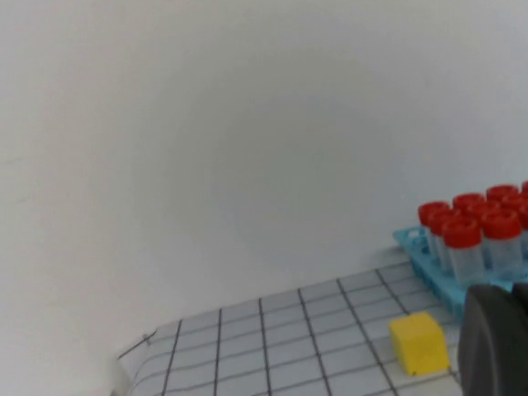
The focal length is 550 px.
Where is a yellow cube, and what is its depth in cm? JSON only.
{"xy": [419, 344], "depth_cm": 45.9}
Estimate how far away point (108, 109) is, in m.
0.644
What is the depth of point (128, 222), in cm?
67.8
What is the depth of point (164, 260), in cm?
69.3
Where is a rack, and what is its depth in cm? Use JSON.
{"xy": [429, 273], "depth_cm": 53.8}
